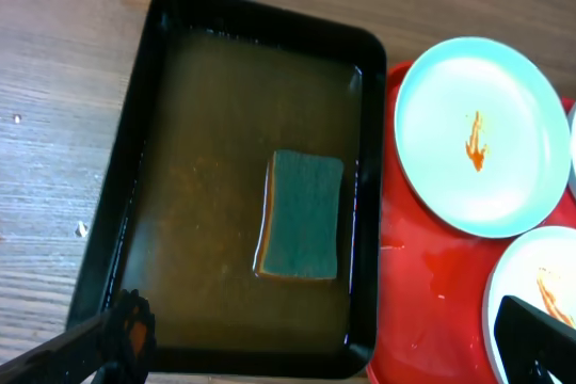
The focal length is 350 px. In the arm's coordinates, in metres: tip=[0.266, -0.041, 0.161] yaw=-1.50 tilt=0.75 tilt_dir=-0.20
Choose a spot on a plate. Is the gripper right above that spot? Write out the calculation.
Plate: at (483, 131)
Where the gripper would land: (268, 296)
Offset right in the image ≈ 0.194 m
Offset up in the image ≈ 0.150 m
Image right, in the arm's axes = (cos(yaw), sin(yaw)) = (cos(-1.50), sin(-1.50)) = (0.071, -0.997)
Image up, in the arm's axes = (-sin(yaw), cos(yaw)) = (0.997, 0.071)
Move = offset right × image right + offset up × image up = 0.194 × (0.071, -0.997) + 0.150 × (0.997, 0.071) = (0.163, -0.183) m
Target = tip + move = (0.266, -0.041) + (0.163, -0.183) = (0.429, -0.224) m
Length of the move = √(0.163² + (-0.183)²) = 0.245 m
Lined up (within 0.02 m)? 0.245 ≥ 0.02, so no
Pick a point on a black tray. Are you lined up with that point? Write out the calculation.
Black tray: at (305, 35)
Where the gripper would land: (268, 296)
Offset right in the image ≈ 0.019 m
Offset up in the image ≈ 0.213 m
Image right, in the arm's axes = (cos(yaw), sin(yaw)) = (cos(-1.50), sin(-1.50)) = (0.071, -0.997)
Image up, in the arm's axes = (-sin(yaw), cos(yaw)) = (0.997, 0.071)
Move = offset right × image right + offset up × image up = 0.019 × (0.071, -0.997) + 0.213 × (0.997, 0.071) = (0.214, -0.004) m
Target = tip + move = (0.266, -0.041) + (0.214, -0.004) = (0.480, -0.045) m
Length of the move = √(0.214² + (-0.004)²) = 0.214 m
Lined up (within 0.02 m)? 0.214 ≥ 0.02, so no
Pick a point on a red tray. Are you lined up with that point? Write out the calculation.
Red tray: at (437, 260)
Where the gripper would land: (268, 296)
Offset right in the image ≈ 0.143 m
Offset up in the image ≈ 0.029 m
Image right, in the arm's axes = (cos(yaw), sin(yaw)) = (cos(-1.50), sin(-1.50)) = (0.071, -0.997)
Image up, in the arm's axes = (-sin(yaw), cos(yaw)) = (0.997, 0.071)
Move = offset right × image right + offset up × image up = 0.143 × (0.071, -0.997) + 0.029 × (0.997, 0.071) = (0.039, -0.141) m
Target = tip + move = (0.266, -0.041) + (0.039, -0.141) = (0.305, -0.182) m
Length of the move = √(0.039² + (-0.141)²) = 0.146 m
Lined up (within 0.02 m)? 0.146 ≥ 0.02, so no
